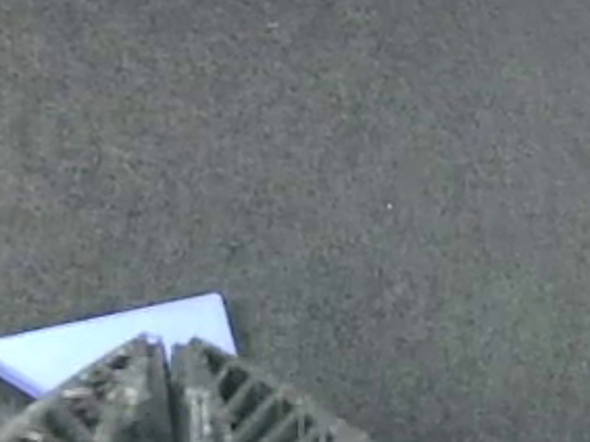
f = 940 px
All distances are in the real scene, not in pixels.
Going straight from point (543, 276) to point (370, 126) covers 5.1 cm.
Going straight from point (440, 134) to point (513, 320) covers 4.6 cm.
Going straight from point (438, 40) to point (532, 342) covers 7.7 cm.
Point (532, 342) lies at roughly 20.7 cm from the camera.
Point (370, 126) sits 21.8 cm from the camera.
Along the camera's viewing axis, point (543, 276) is 21.5 cm out.
